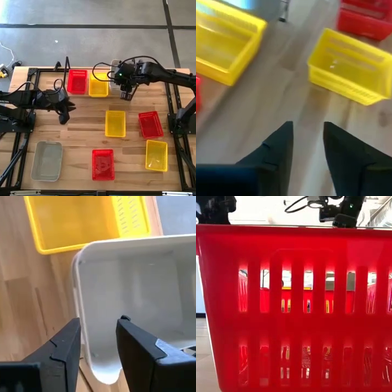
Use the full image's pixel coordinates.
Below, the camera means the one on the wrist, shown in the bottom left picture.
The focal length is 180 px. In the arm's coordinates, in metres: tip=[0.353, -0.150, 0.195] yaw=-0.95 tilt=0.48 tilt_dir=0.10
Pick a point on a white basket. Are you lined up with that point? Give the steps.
White basket: pixel (161, 289)
Going straight down, the gripper lands at: (58, 311)
Gap right in the picture ≈ 0.175 m
Gap up in the picture ≈ 0.041 m
Picture right, in the arm's axes = (cos(yaw), sin(yaw)) = (cos(-0.95), sin(-0.95)) = (0.582, -0.813)
Picture up, in the arm's axes = (-sin(yaw), cos(yaw)) = (0.813, 0.582)
Move = gap right × picture right + gap up × picture up = 0.175 × (0.582, -0.813) + 0.041 × (0.813, 0.582) = (0.135, -0.118) m
New position = tip + move = (0.353, -0.150) + (0.135, -0.118) = (0.488, -0.268) m
Length of the move = √(0.135² + (-0.118)²) = 0.179 m
Lined up (within 0.02 m)? 0.179 ≥ 0.02, so no
